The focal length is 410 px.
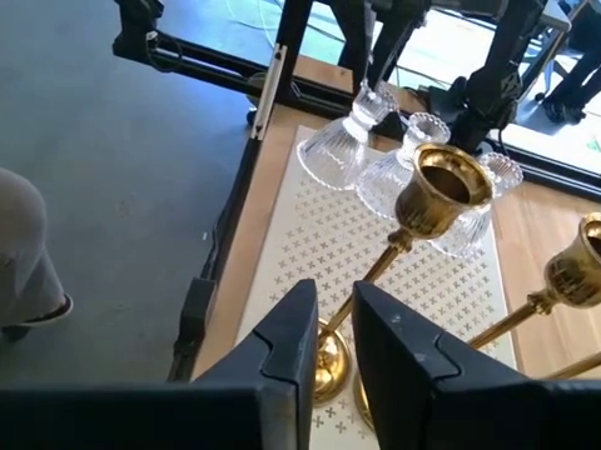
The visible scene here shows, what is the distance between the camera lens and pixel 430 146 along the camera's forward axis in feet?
0.504

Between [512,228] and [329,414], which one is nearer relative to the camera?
[329,414]

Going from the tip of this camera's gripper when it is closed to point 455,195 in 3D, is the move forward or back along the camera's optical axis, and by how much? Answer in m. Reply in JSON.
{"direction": "forward", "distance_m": 0.045}

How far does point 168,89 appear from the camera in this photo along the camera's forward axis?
1918mm

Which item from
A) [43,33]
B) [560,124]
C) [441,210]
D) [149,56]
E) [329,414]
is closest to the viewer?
[441,210]

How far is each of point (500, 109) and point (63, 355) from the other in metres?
1.236

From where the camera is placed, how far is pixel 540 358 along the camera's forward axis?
536 mm

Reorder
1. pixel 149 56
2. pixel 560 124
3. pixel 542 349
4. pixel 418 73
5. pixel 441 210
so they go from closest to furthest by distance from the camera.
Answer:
pixel 441 210 < pixel 542 349 < pixel 149 56 < pixel 418 73 < pixel 560 124

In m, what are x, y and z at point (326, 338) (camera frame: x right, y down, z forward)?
(0.018, 0.082, 0.293)

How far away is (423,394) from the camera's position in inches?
2.42

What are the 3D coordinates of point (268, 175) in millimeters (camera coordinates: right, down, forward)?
(-48, -74, 609)

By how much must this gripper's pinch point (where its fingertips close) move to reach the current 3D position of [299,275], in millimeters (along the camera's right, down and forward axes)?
(-11, 23, 227)

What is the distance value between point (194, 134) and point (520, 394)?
6.079ft

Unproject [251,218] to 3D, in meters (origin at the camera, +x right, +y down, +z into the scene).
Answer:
(-0.067, -0.009, 0.550)

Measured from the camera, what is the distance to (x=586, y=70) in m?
2.637

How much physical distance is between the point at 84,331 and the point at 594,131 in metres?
3.318

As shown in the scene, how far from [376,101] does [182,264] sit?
1.158 meters

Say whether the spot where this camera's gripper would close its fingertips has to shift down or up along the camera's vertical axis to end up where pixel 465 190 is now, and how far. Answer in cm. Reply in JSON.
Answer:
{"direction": "up", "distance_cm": 3.2}

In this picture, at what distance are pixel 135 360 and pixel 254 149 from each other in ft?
2.763

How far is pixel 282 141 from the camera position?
2.172 ft

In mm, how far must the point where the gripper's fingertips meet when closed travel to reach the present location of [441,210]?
64

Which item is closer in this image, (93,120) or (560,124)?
(93,120)

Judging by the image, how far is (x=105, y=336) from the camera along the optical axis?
118.7 cm

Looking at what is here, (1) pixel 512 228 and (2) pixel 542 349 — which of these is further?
(1) pixel 512 228

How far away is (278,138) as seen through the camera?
66.6 cm

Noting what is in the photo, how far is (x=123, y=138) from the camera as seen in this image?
1.662 metres

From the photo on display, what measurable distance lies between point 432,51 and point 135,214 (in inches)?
86.95
